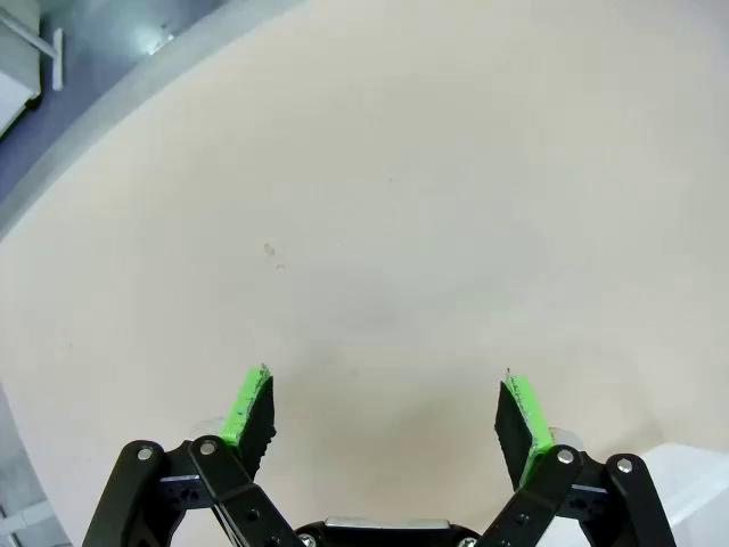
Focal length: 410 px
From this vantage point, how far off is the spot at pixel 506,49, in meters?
0.248 meters.
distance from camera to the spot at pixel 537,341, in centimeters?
22.7 centimeters.
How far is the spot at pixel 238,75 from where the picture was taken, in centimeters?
27.5 centimeters.
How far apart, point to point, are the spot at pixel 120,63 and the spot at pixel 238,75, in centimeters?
158.1 centimeters.
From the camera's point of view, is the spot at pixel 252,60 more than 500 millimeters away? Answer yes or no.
No.
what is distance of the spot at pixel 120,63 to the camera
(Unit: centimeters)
133.0 centimeters.
